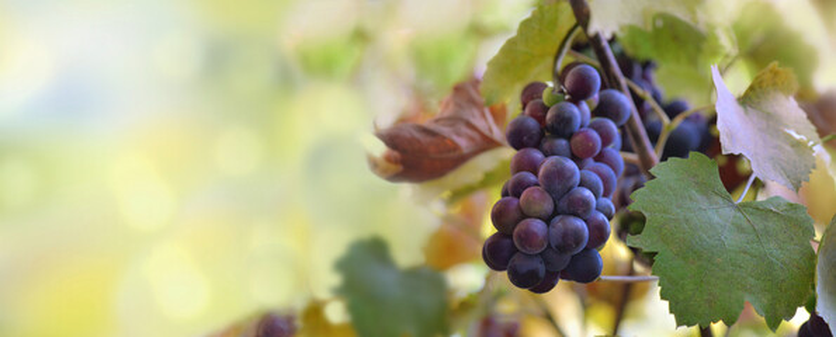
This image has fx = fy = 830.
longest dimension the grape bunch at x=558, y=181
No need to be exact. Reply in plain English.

In the real world, the longest dimension of the grape bunch at x=558, y=181 is about 116 mm.

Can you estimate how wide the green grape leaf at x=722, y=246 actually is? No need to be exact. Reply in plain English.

To fit around the green grape leaf at x=722, y=246, the fingers should spread 101 mm.

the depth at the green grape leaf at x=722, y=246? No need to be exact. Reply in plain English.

The green grape leaf at x=722, y=246 lies at roughly 415 mm from the camera.

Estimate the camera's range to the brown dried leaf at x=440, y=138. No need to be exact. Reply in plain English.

The picture puts the brown dried leaf at x=440, y=138 at a depth of 539 mm.

